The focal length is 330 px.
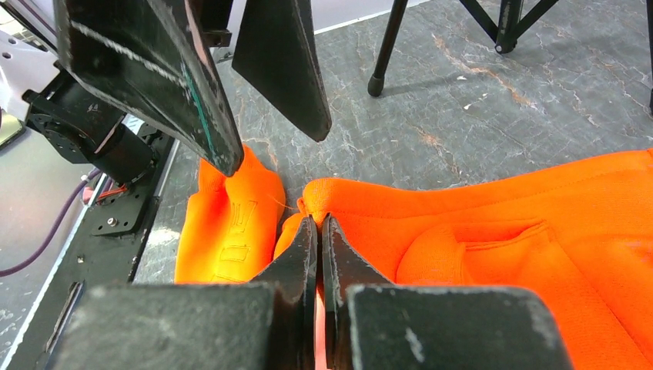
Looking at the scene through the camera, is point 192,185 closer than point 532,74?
No

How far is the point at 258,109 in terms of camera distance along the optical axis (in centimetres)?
46.5

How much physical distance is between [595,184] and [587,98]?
14.4 centimetres

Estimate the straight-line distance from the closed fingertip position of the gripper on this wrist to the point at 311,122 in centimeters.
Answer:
5.8

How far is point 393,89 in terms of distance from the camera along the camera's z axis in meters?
0.405

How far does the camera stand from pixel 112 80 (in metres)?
0.139

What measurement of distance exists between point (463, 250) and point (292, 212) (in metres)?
0.175

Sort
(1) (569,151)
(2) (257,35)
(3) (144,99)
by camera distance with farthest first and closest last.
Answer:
(1) (569,151)
(2) (257,35)
(3) (144,99)

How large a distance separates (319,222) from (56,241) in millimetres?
461

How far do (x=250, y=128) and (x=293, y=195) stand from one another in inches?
5.50

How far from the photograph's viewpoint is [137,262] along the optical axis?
374mm

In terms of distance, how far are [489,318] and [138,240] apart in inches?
17.07

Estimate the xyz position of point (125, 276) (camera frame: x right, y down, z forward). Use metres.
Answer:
(-0.222, 0.100, 0.368)

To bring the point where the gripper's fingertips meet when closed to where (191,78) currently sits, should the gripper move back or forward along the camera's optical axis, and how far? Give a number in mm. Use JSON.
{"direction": "back", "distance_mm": 31}

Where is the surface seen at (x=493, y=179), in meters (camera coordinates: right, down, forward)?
(0.152, -0.006, 0.297)

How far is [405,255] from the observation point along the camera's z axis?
0.740 feet

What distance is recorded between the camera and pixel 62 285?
15.14 inches

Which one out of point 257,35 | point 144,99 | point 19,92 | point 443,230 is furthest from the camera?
point 19,92

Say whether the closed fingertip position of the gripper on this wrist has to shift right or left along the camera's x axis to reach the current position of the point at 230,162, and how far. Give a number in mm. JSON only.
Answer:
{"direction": "left", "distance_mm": 35}

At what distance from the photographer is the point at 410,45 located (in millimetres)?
444

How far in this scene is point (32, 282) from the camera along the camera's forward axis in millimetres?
404

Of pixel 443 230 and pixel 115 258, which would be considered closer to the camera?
pixel 443 230

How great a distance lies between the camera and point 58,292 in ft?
1.248

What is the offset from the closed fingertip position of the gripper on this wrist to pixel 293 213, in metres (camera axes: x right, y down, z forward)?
(-0.030, 0.011, 0.194)

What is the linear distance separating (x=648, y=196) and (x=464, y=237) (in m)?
0.111

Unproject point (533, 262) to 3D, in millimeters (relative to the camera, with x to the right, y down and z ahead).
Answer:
(138, 50, 218)

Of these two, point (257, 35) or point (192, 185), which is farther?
point (192, 185)
